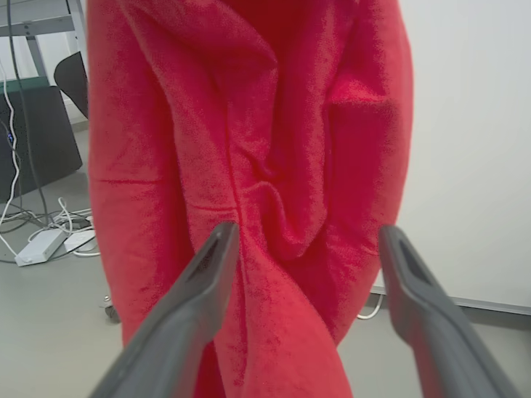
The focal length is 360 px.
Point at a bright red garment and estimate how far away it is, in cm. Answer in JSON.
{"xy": [254, 133], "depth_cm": 13.0}
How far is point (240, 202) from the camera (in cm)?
12.9
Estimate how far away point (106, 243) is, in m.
0.136
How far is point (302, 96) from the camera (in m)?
0.130
